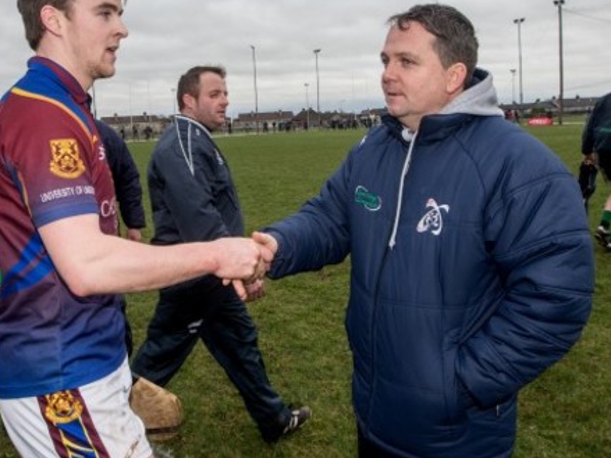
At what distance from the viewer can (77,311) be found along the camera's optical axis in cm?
195

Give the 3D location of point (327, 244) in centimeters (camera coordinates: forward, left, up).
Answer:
(282, -10, -7)

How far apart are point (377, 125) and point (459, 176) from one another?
2.13 feet

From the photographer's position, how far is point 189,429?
14.7ft

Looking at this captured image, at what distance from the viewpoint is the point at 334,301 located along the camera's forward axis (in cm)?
724

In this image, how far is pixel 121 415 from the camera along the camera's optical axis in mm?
2060

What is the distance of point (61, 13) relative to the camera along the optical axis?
78.6 inches

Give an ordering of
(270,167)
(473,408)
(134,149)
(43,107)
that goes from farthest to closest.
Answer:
(134,149), (270,167), (473,408), (43,107)

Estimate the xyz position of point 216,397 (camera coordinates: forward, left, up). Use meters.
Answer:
(4.99, 0.73, -1.38)

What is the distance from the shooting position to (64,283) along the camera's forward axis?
6.28ft

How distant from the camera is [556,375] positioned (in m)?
5.20

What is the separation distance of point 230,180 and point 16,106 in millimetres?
2464

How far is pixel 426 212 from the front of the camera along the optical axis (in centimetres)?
226

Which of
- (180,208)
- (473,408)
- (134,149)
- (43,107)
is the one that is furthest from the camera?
(134,149)

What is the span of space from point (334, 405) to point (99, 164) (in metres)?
3.32

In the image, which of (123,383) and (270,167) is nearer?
(123,383)

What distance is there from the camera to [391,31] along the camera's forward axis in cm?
255

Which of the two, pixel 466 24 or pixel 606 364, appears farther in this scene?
pixel 606 364

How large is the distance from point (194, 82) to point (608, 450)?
377 centimetres

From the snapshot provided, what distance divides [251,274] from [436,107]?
102 centimetres

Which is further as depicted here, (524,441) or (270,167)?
(270,167)

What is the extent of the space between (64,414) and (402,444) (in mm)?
1223

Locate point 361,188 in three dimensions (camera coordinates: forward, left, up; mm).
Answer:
(2561, -229, 168)
